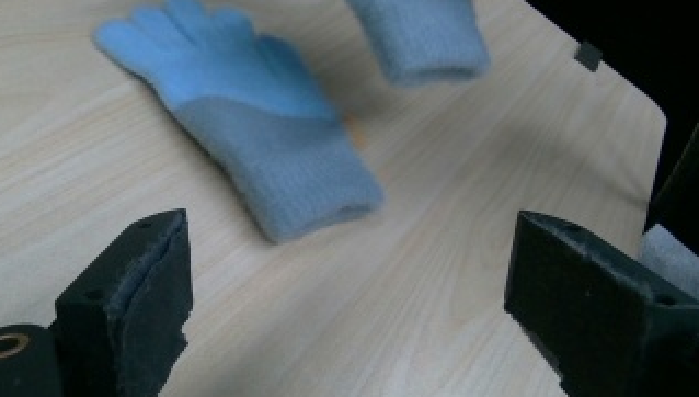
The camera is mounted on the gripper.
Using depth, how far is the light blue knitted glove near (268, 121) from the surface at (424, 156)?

89 mm

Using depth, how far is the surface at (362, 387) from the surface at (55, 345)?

110 mm

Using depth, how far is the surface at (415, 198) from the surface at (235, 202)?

86 mm

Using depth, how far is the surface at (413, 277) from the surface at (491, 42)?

238 mm

